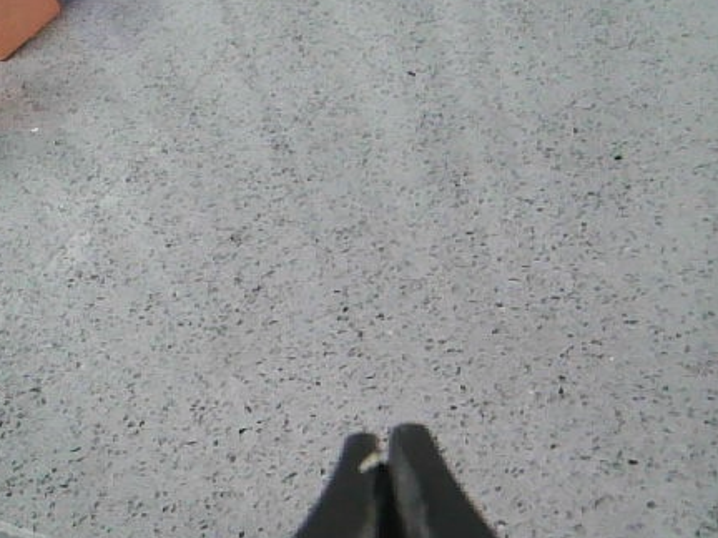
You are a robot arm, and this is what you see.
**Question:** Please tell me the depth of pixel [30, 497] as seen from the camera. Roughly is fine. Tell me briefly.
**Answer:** About 292 millimetres.

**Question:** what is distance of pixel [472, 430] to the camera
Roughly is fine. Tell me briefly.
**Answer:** Roughly 269 millimetres from the viewpoint.

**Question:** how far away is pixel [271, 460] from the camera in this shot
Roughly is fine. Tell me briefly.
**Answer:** 279 millimetres, roughly.

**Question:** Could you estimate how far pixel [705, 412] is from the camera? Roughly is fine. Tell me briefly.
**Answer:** Roughly 255 millimetres.

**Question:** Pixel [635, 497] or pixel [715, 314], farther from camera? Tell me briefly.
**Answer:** Pixel [715, 314].

